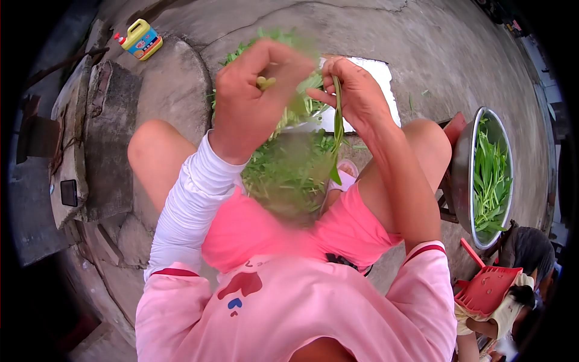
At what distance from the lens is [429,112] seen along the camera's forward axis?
616mm

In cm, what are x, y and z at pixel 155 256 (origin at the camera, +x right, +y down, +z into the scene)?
(-18.6, 10.2, 18.8)

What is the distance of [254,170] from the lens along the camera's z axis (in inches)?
23.78

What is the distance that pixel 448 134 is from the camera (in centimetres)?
35.4

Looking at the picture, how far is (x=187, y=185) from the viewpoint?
0.588 ft

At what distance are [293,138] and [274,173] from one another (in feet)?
0.438

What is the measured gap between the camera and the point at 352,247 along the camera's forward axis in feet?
1.184

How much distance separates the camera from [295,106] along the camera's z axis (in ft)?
1.580

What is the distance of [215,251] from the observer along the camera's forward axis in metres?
0.336

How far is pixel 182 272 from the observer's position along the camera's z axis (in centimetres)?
18.2

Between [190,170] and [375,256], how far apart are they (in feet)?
1.292

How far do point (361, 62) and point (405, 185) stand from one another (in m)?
0.608

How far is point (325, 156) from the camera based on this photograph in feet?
2.052

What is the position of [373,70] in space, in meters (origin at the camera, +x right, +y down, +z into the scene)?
(0.326, -0.439, 0.576)

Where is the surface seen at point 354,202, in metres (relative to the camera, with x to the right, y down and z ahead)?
(0.126, 0.040, 0.345)

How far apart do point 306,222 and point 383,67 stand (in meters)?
0.695
